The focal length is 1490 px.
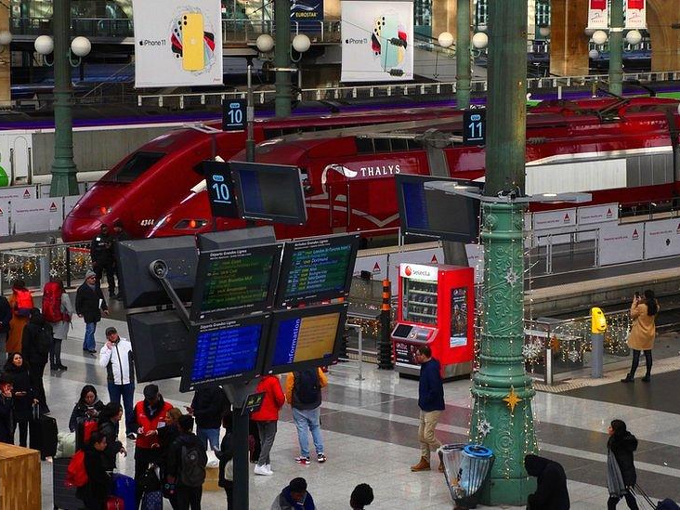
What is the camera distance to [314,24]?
207ft

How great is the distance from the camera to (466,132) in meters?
29.7

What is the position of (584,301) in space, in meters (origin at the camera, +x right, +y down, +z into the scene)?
(4.56, 0.87, 27.95)

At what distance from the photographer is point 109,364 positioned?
1762 centimetres

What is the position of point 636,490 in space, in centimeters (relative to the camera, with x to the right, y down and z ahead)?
(282, 223, 1426)

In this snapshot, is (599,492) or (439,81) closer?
(599,492)

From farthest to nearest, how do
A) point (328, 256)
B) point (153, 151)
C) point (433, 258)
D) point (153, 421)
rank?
point (153, 151)
point (433, 258)
point (153, 421)
point (328, 256)

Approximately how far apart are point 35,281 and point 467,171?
1173 centimetres

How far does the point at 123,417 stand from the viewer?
18416 millimetres

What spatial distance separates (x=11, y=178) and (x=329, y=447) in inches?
980

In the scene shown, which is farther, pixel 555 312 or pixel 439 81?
pixel 439 81

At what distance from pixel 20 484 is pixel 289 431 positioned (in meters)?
4.70

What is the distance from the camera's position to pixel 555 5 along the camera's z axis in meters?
68.9

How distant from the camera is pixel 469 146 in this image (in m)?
33.1

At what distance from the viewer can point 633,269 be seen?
3071 cm

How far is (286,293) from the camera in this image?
1151cm

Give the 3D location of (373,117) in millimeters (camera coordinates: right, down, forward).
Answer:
(828, -3359, 36475)

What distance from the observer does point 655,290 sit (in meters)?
29.4

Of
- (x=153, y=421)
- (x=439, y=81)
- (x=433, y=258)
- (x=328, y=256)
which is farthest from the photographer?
(x=439, y=81)

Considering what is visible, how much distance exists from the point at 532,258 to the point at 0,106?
21084 mm

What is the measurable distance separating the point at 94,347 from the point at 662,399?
28.3ft

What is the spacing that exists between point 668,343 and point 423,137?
5.89m
